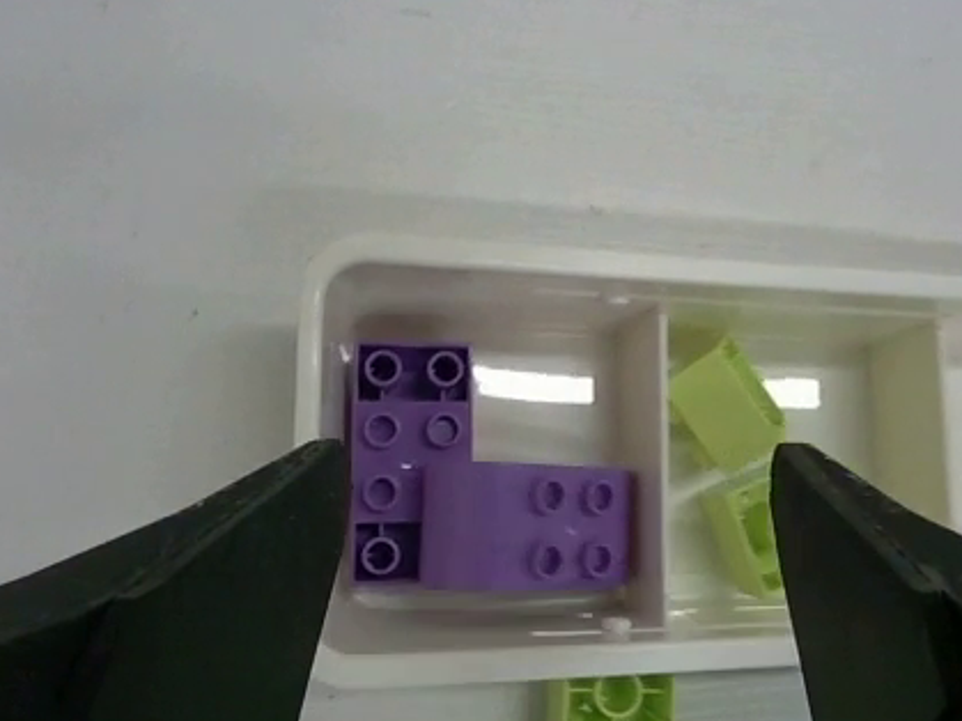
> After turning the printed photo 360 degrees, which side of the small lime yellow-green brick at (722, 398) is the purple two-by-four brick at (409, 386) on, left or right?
left
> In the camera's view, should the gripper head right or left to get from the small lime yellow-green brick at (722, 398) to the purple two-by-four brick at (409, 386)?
left
